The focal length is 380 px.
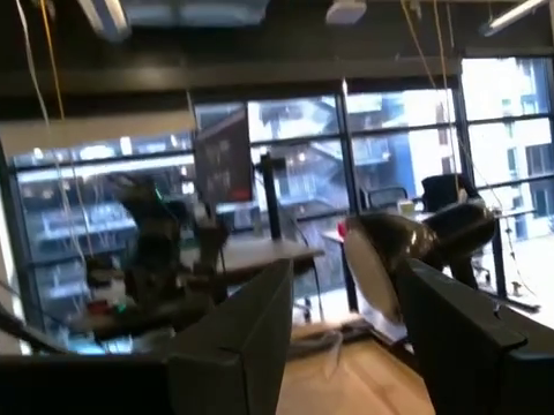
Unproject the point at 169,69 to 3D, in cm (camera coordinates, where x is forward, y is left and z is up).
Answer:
(334.5, 92.7, 119.7)

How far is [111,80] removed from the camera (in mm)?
3258

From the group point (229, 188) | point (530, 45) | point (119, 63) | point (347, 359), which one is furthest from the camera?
point (530, 45)

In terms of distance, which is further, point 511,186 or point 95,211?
point 511,186

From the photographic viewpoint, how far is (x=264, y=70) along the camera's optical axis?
3515mm

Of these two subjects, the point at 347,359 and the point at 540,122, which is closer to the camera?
the point at 347,359

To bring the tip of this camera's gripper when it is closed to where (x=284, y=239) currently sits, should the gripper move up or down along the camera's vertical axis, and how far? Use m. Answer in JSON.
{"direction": "down", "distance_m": 0.117}

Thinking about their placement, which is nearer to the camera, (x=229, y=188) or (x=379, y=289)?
(x=379, y=289)

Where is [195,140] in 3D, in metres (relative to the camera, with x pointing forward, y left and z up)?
(1.554, 0.325, 0.273)

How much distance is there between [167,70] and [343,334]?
10.171 feet

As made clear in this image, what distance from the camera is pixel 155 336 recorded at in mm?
1089

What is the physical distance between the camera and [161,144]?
11.126 feet

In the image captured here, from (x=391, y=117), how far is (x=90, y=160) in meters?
2.879

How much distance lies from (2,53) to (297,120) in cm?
239.7

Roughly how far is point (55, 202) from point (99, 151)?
1.790ft

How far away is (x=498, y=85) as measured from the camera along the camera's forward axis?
410.8 cm

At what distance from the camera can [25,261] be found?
3.239 metres

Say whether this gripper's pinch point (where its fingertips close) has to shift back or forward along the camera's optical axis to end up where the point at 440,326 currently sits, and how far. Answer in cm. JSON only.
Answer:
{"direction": "back", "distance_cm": 3.2}

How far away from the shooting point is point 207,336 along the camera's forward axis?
0.064m

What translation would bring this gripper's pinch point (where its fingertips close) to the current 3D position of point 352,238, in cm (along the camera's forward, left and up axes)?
(28.0, -5.8, -1.3)

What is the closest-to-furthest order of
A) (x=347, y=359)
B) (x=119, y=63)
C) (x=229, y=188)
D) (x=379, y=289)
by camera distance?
1. (x=379, y=289)
2. (x=347, y=359)
3. (x=229, y=188)
4. (x=119, y=63)

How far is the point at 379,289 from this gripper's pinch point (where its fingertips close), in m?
0.269

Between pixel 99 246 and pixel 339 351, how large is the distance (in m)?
3.018

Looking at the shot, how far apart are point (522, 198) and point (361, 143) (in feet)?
7.251

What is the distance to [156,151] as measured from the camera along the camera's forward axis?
133.30 inches

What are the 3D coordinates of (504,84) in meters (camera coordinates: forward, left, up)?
(4.120, -2.671, 1.445)

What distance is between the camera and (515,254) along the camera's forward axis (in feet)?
12.734
